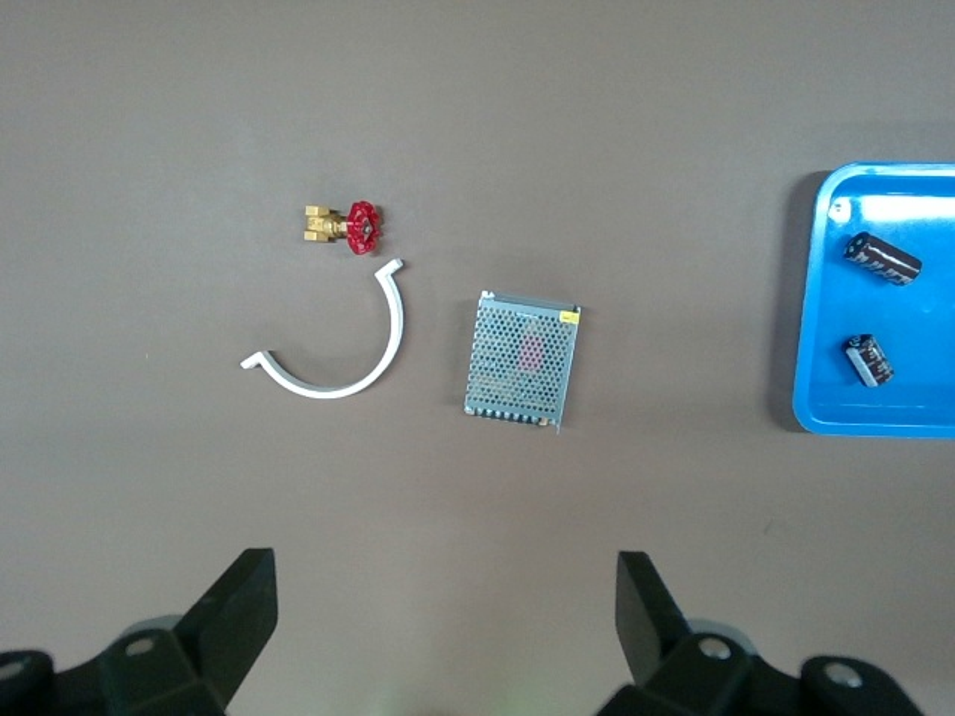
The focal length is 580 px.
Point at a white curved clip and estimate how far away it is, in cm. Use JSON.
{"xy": [260, 358], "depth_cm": 59.9}
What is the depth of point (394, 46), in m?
0.56
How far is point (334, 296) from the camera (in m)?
0.61
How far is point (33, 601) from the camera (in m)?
0.69
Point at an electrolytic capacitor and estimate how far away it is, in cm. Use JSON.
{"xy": [867, 249], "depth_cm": 54.7}
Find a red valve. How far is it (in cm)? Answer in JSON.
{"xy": [363, 223], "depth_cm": 55.6}
